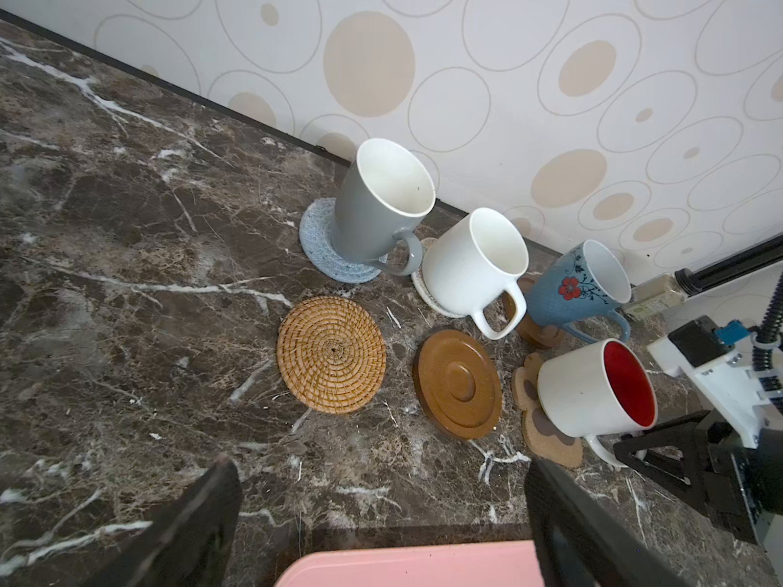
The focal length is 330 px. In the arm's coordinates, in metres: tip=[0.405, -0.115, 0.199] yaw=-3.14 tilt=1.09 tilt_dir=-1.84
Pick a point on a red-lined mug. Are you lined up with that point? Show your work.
Red-lined mug: at (594, 386)
Going straight down, the gripper lands at: (260, 504)
Offset right in the picture: about 0.281 m
Offset up in the picture: about 0.090 m
Picture right, in the arm's axes = (cos(yaw), sin(yaw)) = (cos(-3.14), sin(-3.14)) = (-1.000, -0.002)
Picture up, in the arm's axes = (-sin(yaw), cos(yaw)) = (0.002, -1.000)
Move = offset right * picture right + offset up * picture up = 0.281 * (-1.000, -0.002) + 0.090 * (0.002, -1.000) = (-0.281, -0.091) m
Target = tip + move = (0.405, -0.115) + (-0.281, -0.091) = (0.124, -0.206) m
Length of the move = sqrt((-0.281)^2 + (-0.091)^2) = 0.295 m
Lined up (within 0.02 m)? 0.295 >= 0.02, so no
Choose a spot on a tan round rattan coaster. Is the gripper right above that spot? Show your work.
Tan round rattan coaster: at (330, 343)
Going straight down, the gripper lands at: (260, 504)
Offset right in the picture: about 0.039 m
Offset up in the picture: about 0.121 m
Picture right, in the arm's axes = (cos(yaw), sin(yaw)) = (cos(-3.14), sin(-3.14)) = (-1.000, -0.002)
Picture up, in the arm's axes = (-sin(yaw), cos(yaw)) = (0.002, -1.000)
Move = offset right * picture right + offset up * picture up = 0.039 * (-1.000, -0.002) + 0.121 * (0.002, -1.000) = (-0.039, -0.121) m
Target = tip + move = (0.405, -0.115) + (-0.039, -0.121) = (0.366, -0.236) m
Length of the move = sqrt((-0.039)^2 + (-0.121)^2) = 0.127 m
Lined up (within 0.02 m)? 0.127 >= 0.02, so no
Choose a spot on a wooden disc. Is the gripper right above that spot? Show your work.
Wooden disc: at (457, 384)
Going straight down, the gripper lands at: (260, 504)
Offset right in the picture: about 0.184 m
Offset up in the picture: about 0.104 m
Picture right, in the arm's axes = (cos(yaw), sin(yaw)) = (cos(-3.14), sin(-3.14)) = (-1.000, -0.002)
Picture up, in the arm's axes = (-sin(yaw), cos(yaw)) = (0.002, -1.000)
Move = offset right * picture right + offset up * picture up = 0.184 * (-1.000, -0.002) + 0.104 * (0.002, -1.000) = (-0.184, -0.104) m
Target = tip + move = (0.405, -0.115) + (-0.184, -0.104) = (0.221, -0.219) m
Length of the move = sqrt((-0.184)^2 + (-0.104)^2) = 0.211 m
Lined up (within 0.02 m)? 0.211 >= 0.02, so no
